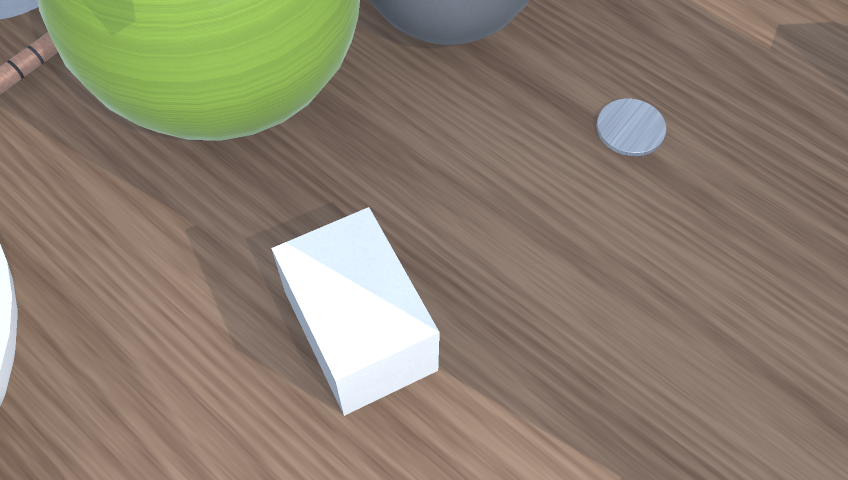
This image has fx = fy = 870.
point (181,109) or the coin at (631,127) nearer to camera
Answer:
point (181,109)
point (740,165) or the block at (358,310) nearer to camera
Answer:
the block at (358,310)
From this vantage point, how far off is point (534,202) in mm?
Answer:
roughly 245 mm
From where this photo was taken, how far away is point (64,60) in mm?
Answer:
roughly 222 mm
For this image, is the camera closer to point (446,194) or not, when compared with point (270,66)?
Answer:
no
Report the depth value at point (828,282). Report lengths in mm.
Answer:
roughly 232 mm
